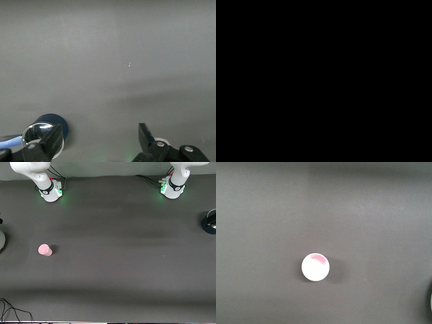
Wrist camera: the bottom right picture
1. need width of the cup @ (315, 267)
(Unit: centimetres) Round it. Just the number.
9
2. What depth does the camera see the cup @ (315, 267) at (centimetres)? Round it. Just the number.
62
